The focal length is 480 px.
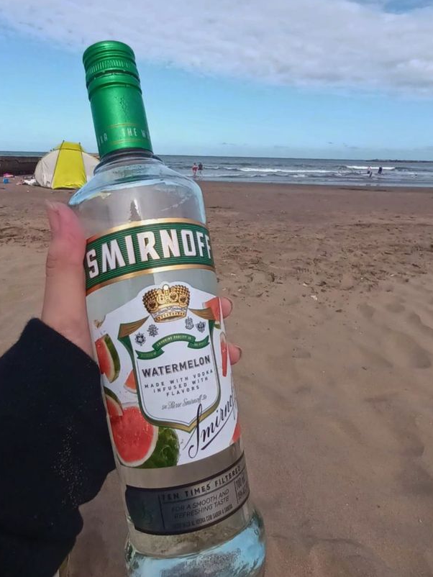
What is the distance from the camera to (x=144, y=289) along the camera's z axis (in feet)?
4.14

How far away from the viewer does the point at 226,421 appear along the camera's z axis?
132cm

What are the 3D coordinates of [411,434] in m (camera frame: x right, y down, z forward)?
(0.92, 0.69, 2.32)

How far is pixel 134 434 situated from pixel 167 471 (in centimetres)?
14

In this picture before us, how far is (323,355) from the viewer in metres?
3.04

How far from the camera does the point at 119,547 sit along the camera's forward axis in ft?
5.77

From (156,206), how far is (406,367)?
2078mm

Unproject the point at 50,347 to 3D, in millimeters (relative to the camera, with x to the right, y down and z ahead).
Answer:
(-415, 148, 1188)

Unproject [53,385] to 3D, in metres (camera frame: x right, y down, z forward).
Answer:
(-0.40, 0.24, 1.16)

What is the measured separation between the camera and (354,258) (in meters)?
5.15

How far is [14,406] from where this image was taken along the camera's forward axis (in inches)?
42.6

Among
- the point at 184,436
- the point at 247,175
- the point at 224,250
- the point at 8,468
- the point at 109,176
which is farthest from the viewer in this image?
the point at 247,175

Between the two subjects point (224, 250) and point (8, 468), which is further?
point (224, 250)

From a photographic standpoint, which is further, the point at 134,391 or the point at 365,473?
the point at 365,473

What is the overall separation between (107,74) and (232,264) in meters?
3.54

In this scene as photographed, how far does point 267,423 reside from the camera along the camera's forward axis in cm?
237

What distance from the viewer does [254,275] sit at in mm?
4456

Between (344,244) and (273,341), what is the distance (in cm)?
305

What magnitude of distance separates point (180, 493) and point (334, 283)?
131 inches

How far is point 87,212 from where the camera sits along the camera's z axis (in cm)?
149

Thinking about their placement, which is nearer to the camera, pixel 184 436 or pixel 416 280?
pixel 184 436

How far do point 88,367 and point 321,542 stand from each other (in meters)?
1.13

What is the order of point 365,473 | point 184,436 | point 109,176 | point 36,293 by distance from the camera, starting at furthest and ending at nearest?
1. point 36,293
2. point 365,473
3. point 109,176
4. point 184,436
